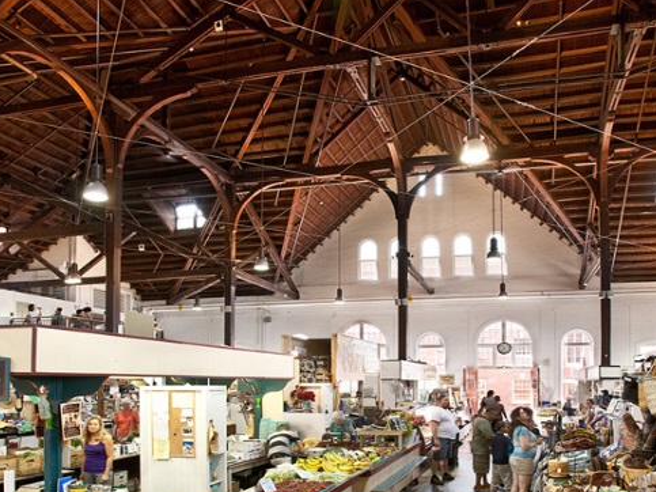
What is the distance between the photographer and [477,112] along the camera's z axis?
15.0 m

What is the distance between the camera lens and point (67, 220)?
20096mm

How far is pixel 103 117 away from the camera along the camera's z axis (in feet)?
42.1

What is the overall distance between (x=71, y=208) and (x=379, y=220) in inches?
405

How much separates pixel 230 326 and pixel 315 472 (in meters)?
9.01

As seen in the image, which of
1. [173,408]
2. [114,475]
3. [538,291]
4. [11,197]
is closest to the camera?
[173,408]

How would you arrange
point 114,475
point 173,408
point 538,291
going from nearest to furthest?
point 173,408 < point 114,475 < point 538,291

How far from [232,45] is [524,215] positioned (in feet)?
41.7

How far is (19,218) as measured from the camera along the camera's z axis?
67.5 feet

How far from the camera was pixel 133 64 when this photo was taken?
13442mm

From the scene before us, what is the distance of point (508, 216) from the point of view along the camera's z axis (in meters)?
23.5

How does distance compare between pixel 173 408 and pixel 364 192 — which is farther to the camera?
pixel 364 192

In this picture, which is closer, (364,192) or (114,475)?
(114,475)

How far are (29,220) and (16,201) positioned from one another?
1012 mm

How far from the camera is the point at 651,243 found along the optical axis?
811 inches

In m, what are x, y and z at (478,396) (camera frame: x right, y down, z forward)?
(4.71, 4.69, 23.79)

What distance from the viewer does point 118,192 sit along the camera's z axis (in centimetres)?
1276

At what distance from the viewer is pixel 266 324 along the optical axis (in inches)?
1033

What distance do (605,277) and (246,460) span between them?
8362 millimetres

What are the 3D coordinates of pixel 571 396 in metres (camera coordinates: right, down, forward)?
(7.04, 4.34, 21.95)

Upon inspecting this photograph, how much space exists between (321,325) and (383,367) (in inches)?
353

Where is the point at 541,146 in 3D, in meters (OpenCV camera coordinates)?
(4.45, -2.08, 15.72)

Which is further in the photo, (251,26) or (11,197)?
(11,197)
